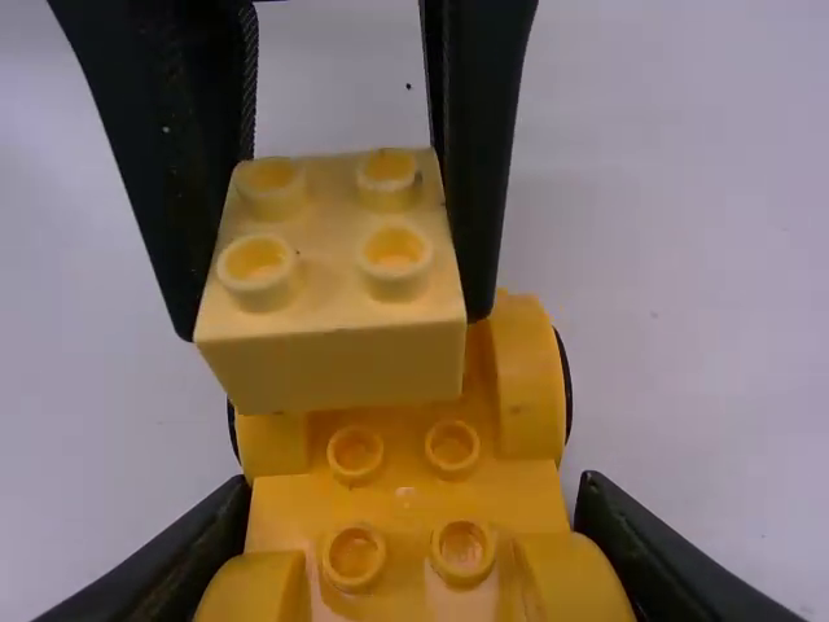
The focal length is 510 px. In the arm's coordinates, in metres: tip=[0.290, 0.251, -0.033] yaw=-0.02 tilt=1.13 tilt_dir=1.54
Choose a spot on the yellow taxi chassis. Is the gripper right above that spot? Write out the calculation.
Yellow taxi chassis: pixel (403, 498)
Going straight down, the gripper lands at: (419, 503)
Error right in the picture: about -0.003 m
Error up in the picture: about -0.004 m
Picture right, in the arm's axes = (cos(yaw), sin(yaw)) = (cos(-0.02), sin(-0.02)) = (1.000, -0.020)
Picture up, in the arm's axes = (-sin(yaw), cos(yaw)) = (0.020, 1.000)
Move = error right * picture right + error up * picture up = -0.003 * (1.000, -0.020) + (-0.004) * (0.020, 1.000) = (-0.003, -0.004) m
Target = tip + move = (0.290, 0.251) + (-0.003, -0.004) = (0.287, 0.247) m
Length of the move = sqrt((-0.003)^2 + (-0.004)^2) = 0.005 m
Lined up (within 0.02 m)? 0.005 < 0.02, so yes
